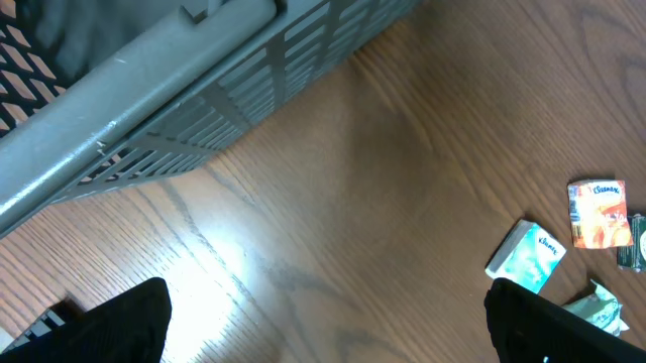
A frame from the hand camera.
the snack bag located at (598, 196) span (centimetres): 7.3
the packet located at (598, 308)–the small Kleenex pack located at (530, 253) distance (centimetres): 10.3
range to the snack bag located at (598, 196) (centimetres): 35.3
